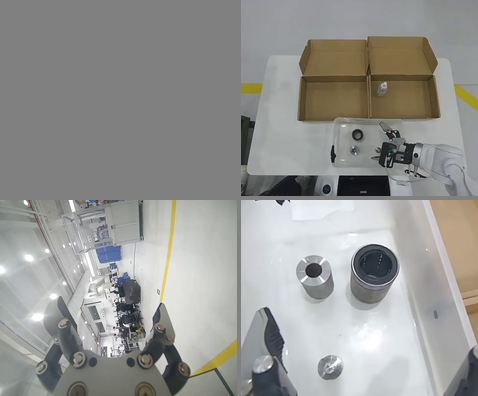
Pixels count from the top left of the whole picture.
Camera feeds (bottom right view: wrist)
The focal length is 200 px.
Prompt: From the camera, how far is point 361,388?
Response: 24.4 cm

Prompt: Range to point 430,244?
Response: 20.6 cm

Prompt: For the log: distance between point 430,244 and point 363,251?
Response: 7.4 cm

